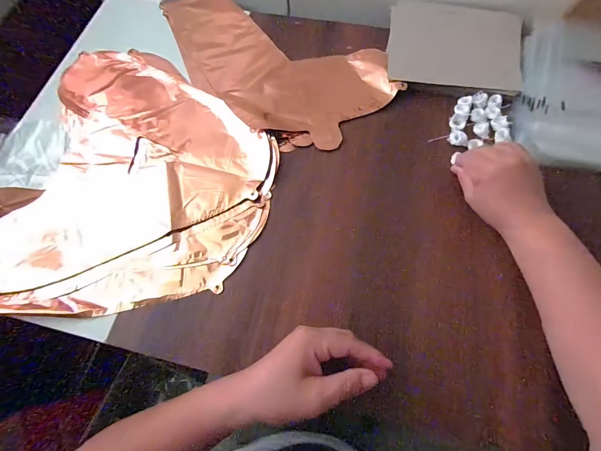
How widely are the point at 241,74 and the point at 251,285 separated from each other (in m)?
0.324

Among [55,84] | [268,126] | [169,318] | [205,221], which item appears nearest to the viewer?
[169,318]

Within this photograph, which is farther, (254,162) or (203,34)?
(203,34)

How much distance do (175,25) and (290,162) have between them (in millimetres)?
327

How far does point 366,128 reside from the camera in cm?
41.5

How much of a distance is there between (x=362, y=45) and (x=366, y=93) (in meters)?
0.111

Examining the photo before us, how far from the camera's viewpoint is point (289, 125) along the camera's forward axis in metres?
0.415

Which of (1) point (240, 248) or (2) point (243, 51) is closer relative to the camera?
(1) point (240, 248)

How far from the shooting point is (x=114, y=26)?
0.528m

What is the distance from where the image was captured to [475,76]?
1.598ft

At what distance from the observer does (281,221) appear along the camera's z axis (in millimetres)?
375

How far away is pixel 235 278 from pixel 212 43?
378mm

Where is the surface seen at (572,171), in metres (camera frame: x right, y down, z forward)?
(0.341, -0.068, 0.366)

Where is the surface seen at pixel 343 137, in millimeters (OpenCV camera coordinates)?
(61, -123, 411)

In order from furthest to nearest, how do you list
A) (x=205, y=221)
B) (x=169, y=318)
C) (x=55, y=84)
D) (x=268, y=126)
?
(x=55, y=84), (x=268, y=126), (x=205, y=221), (x=169, y=318)

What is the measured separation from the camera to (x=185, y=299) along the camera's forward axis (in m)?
0.343

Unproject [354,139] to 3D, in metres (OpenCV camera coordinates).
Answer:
(0.075, -0.120, 0.410)

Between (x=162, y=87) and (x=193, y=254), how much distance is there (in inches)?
10.96

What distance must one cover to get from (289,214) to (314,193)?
0.044m

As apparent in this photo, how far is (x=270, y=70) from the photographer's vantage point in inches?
17.97

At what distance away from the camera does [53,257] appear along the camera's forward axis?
0.350 meters

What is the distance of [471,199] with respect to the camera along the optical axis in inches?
13.71

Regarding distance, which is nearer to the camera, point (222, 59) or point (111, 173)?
point (111, 173)
